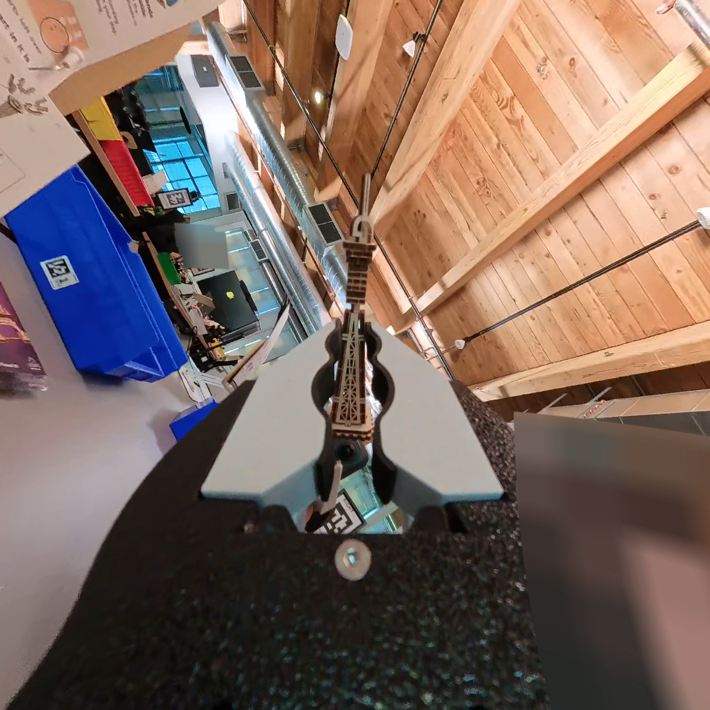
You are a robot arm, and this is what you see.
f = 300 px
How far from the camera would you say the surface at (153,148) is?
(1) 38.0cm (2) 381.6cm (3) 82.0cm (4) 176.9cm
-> 2
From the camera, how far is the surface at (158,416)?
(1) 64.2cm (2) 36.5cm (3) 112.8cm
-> 1
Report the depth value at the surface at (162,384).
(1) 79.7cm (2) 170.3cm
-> 1
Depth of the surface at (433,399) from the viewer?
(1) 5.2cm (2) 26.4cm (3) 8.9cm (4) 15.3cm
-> 3
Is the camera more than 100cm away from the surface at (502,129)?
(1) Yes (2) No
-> 1
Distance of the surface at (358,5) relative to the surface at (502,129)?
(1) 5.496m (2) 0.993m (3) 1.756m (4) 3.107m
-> 3
